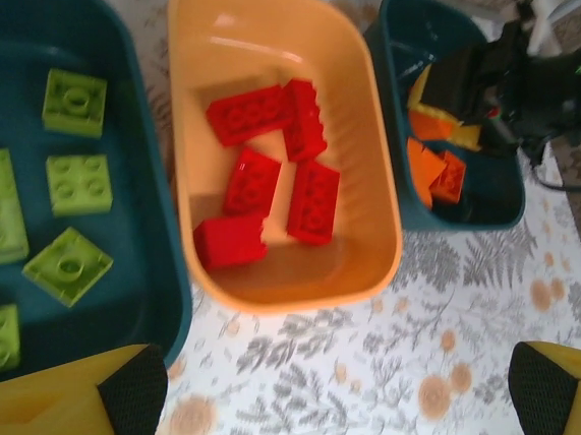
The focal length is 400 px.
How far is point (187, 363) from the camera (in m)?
0.269
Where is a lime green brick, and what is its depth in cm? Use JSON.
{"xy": [71, 264], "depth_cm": 22.9}
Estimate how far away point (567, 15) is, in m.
0.619
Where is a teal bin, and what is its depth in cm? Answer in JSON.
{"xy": [417, 30], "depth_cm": 44.1}
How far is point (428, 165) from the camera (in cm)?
39.4
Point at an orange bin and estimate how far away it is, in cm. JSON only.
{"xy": [245, 34], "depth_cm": 32.6}
